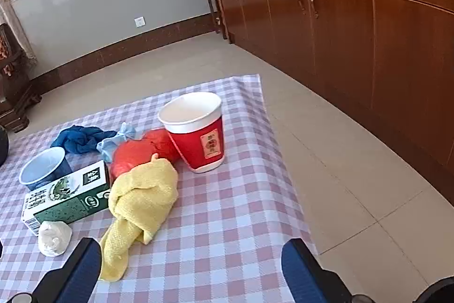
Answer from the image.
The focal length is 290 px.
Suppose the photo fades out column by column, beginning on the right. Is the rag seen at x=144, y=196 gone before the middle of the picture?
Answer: no
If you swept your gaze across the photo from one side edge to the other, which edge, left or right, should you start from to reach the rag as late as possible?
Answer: right
